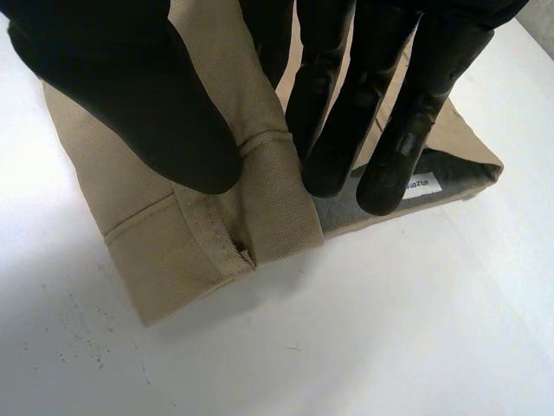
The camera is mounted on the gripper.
Is the spot at column 94, row 288 out past 3 inches from the camera? yes
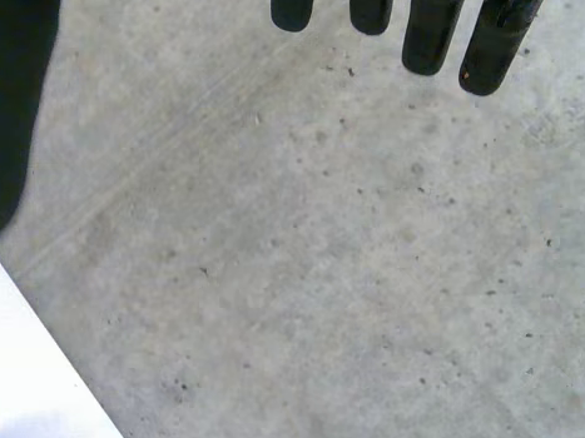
Is the spot at column 507, row 320 out past 12 inches from the camera? yes
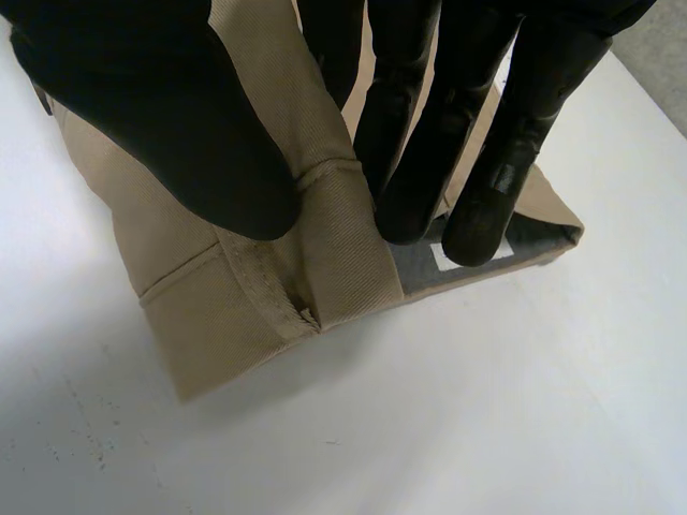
Is the spot at column 652, row 304 out past 5.9 inches from the camera? yes
